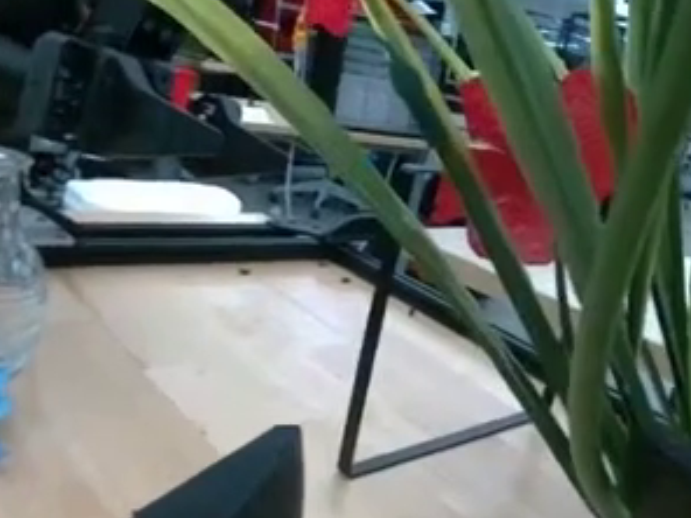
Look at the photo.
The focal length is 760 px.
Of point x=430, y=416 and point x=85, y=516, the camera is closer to point x=85, y=516.
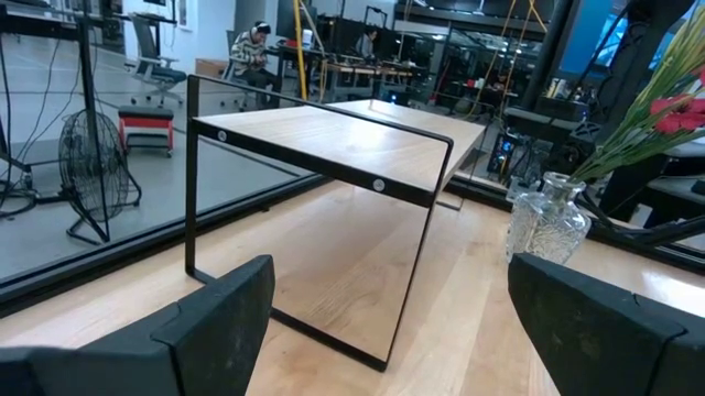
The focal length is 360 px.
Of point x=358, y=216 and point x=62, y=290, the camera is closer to point x=62, y=290.
